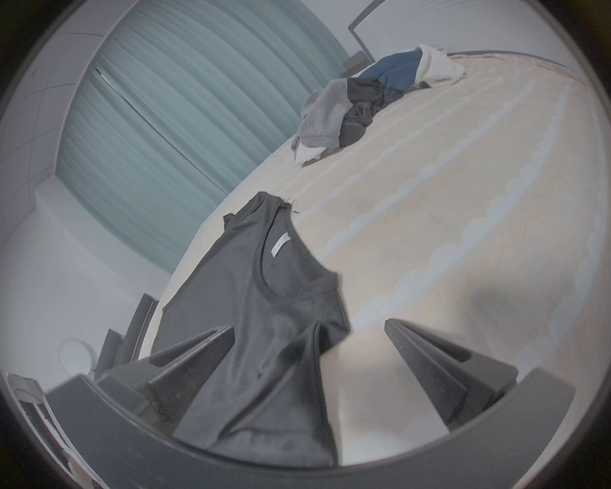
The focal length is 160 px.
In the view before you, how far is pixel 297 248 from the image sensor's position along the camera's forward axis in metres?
0.18

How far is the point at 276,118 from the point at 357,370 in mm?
1595

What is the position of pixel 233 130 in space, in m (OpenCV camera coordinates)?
(-0.602, -0.967, 1.161)

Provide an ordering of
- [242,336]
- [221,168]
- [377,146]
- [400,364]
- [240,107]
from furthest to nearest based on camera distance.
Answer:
[221,168], [240,107], [377,146], [242,336], [400,364]

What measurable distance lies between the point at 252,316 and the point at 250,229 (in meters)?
0.18

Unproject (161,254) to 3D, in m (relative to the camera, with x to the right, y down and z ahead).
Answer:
(-1.912, 0.127, 1.782)

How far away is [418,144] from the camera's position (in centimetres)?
15.9

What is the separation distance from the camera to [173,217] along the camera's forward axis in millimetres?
1511

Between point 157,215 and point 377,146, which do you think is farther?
point 157,215

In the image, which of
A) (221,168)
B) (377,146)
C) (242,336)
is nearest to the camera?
(242,336)

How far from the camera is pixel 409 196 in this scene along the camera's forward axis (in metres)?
0.13

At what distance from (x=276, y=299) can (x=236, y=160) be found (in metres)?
1.53

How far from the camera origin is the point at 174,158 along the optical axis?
3.819 feet

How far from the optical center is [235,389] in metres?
0.11

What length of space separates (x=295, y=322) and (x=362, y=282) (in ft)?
0.20

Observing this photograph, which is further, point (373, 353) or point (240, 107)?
point (240, 107)

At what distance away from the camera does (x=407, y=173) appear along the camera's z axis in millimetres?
146

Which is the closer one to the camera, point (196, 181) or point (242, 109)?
point (242, 109)

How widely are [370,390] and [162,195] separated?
6.753 feet

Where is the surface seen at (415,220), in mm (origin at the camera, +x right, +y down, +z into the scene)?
(85, -19, 113)

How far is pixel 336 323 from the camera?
0.11 metres

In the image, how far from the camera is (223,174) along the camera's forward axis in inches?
53.68

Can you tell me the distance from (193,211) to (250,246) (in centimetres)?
169.6
